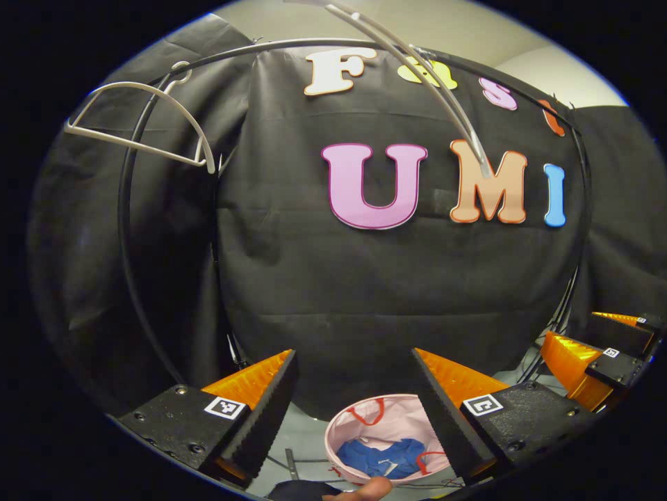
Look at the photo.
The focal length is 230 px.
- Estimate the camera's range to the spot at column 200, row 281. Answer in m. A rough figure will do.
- Somewhere near 0.55 metres.
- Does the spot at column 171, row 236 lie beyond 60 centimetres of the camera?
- no
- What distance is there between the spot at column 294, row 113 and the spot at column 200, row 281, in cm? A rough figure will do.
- Just about 63 centimetres.
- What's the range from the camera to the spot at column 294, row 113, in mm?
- Around 563 millimetres.
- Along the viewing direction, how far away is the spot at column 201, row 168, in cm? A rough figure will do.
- Estimated at 50 centimetres.
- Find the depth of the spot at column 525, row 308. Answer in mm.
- 512 millimetres from the camera.
